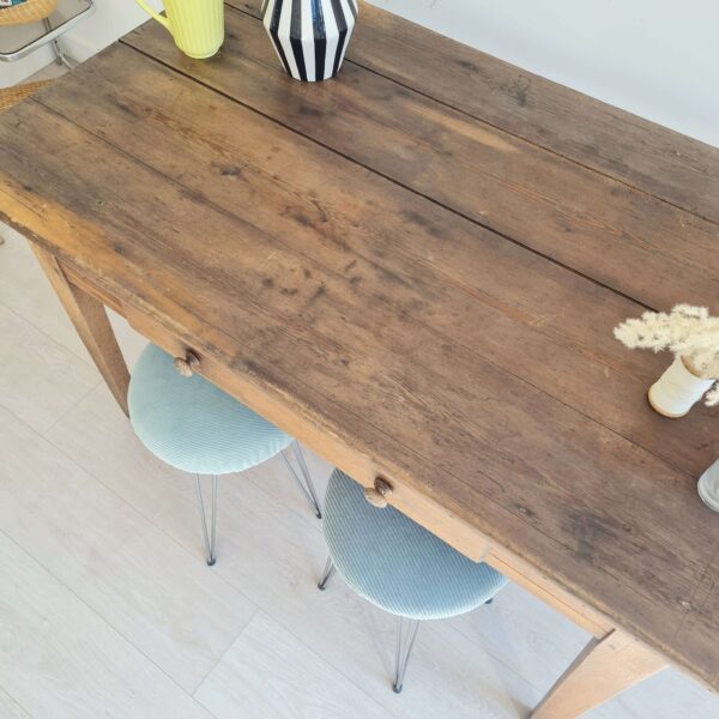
Question: Could you tell me whether the white ceramic pot near <677, 390> would fit into a gap 0.03 meters wide?
Answer: no

Question: How far into the scene is the padded stool cushion near <399, 559>, counting from the camera? Measure in m. Round it.
Answer: 1.9

Question: I need the length of the drawer front. Measure in m. Round it.
Answer: 0.7

